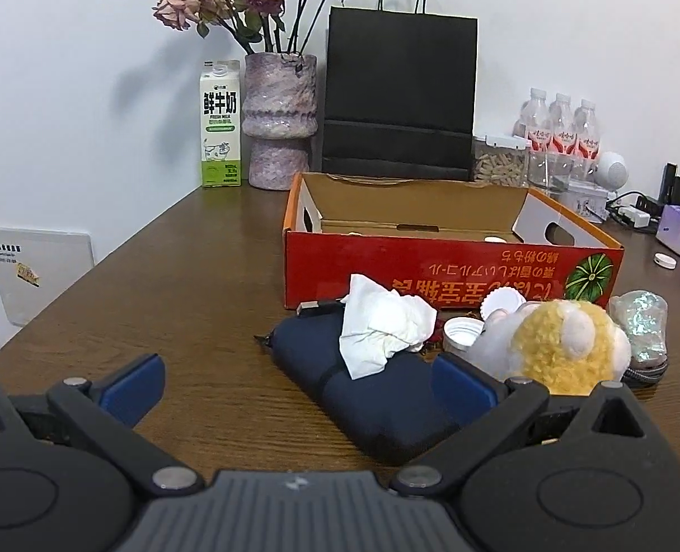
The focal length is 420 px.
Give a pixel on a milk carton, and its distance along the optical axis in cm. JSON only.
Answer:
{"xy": [221, 131], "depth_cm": 69.4}

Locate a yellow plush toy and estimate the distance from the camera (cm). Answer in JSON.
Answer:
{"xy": [565, 349], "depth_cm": 17.2}

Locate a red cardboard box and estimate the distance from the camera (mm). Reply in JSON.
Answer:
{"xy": [448, 270], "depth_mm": 341}

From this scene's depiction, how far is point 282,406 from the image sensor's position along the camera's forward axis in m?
0.251

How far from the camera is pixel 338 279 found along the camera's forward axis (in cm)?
34.1

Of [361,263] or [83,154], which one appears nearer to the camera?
[361,263]

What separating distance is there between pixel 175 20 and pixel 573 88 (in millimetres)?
765

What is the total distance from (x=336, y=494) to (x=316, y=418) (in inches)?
7.68

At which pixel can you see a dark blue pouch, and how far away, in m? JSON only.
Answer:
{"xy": [358, 388], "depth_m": 0.233}

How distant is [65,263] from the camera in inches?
36.78

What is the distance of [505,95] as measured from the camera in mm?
731

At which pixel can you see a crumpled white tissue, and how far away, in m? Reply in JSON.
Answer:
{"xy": [380, 332], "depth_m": 0.248}

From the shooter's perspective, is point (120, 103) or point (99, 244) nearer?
point (120, 103)

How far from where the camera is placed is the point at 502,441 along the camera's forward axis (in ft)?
0.241

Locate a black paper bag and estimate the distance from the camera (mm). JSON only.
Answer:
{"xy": [400, 97], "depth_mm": 649}

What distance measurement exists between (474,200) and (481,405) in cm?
48.7

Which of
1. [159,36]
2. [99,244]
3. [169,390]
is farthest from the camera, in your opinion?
[99,244]

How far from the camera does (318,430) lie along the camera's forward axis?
0.235m

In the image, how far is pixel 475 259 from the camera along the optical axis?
33.7cm

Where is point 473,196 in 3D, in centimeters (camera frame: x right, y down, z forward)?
(18.5, -10.8, 54.9)

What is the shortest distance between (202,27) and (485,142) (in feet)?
1.676

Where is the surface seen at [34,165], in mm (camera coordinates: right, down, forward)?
(-772, -275, 830)

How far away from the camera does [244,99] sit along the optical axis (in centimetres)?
68.4
